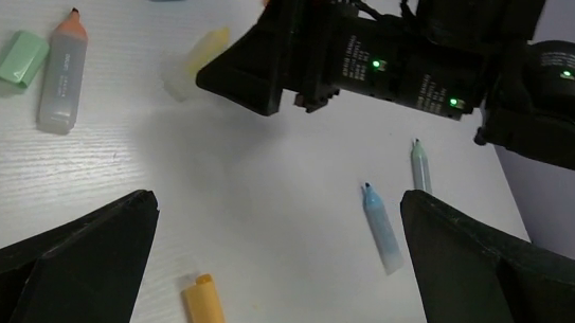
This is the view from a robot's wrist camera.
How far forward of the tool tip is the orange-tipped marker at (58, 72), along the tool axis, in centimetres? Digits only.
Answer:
15.6
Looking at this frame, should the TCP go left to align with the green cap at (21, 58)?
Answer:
yep
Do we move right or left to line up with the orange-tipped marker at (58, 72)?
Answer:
left
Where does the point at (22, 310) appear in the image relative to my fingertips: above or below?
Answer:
below
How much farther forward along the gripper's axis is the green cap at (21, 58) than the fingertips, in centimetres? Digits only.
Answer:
15.0
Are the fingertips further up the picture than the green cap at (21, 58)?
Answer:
nope
